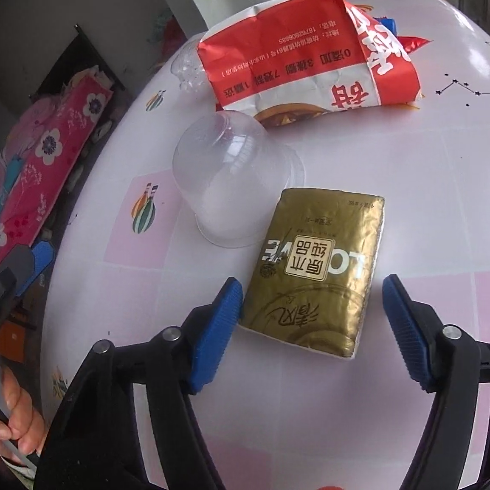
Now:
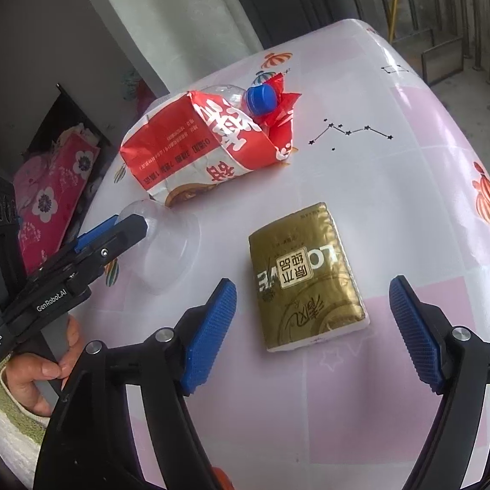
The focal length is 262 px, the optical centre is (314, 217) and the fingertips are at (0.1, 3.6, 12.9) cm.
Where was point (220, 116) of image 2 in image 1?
[367, 30]
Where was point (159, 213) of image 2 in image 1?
[258, 131]
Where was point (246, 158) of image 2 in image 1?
[385, 87]
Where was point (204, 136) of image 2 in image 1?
[345, 46]
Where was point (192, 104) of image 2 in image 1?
[343, 3]
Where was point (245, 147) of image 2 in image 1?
[390, 74]
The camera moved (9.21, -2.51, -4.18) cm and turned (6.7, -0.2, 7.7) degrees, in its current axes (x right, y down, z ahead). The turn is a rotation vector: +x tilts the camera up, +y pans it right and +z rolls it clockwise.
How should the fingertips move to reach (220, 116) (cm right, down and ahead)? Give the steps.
Match in image 1: (367, 30)
Lens distortion: too large to triangulate
Estimated depth ≈ 18.3 cm
Right of the camera ≈ -7.3 cm
Down from the camera ≈ -7.7 cm
Offset = (right, down, depth) − fingertips = (-7.3, -7.7, 18.3) − (0.1, 3.6, 12.9) = (-7.4, -11.3, 5.4) cm
Between the fingers? no
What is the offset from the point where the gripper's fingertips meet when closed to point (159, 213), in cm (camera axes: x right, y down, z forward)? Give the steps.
Match in image 1: (258, 131)
Lens distortion: too large to triangulate
Estimated depth ≈ 19.1 cm
Right of the camera ≈ -12.9 cm
Down from the camera ≈ -0.3 cm
Offset = (right, down, depth) − fingertips = (-12.9, -0.3, 19.1) − (0.1, 3.6, 12.9) = (-13.0, -3.9, 6.2) cm
Between the fingers? no
